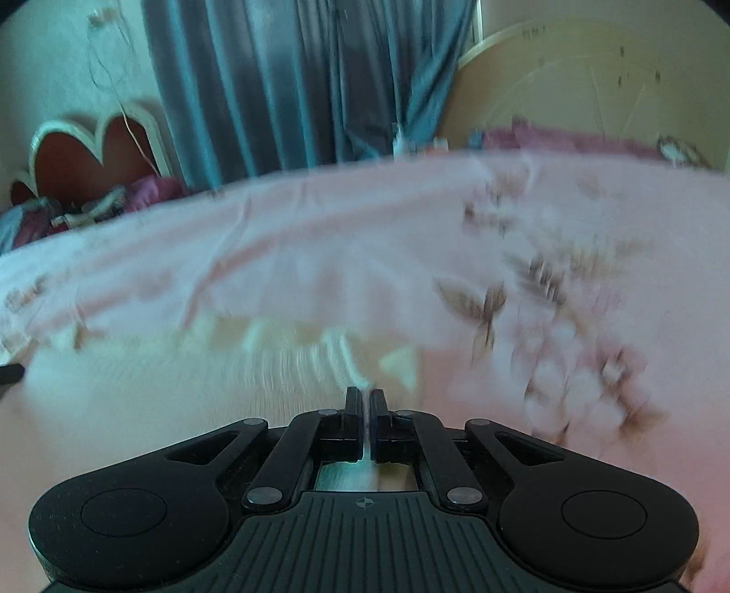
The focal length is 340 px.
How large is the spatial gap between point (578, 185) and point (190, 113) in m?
1.444

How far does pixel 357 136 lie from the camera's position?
1.204 meters

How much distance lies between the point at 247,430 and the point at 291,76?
4.501 feet

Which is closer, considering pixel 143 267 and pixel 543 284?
pixel 543 284

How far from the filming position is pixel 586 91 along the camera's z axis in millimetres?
1003

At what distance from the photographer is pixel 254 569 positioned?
3.8 centimetres

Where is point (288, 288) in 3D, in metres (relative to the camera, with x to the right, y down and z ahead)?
(-0.053, -0.019, 0.229)

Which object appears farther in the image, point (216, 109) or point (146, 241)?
point (216, 109)

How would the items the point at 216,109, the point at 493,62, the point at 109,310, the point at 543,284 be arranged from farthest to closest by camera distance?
the point at 216,109
the point at 493,62
the point at 109,310
the point at 543,284

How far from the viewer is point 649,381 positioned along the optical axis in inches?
5.57

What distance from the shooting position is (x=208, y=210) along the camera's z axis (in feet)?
1.080

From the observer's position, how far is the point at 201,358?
18.6cm

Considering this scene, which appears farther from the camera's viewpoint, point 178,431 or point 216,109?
point 216,109

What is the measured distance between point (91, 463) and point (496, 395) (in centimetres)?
23.2

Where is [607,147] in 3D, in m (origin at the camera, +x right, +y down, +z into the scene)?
(1.074, -0.748, 1.081)

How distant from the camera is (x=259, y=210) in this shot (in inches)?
12.04

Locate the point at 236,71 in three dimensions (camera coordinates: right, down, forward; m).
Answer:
(-0.505, -0.956, 1.008)

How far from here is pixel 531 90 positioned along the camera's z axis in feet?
3.461

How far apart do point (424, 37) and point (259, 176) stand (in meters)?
0.902

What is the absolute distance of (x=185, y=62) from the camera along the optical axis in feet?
3.045

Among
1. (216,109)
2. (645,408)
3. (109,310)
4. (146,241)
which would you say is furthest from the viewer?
(216,109)

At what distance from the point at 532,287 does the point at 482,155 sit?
20.9 cm

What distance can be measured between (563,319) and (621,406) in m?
0.066
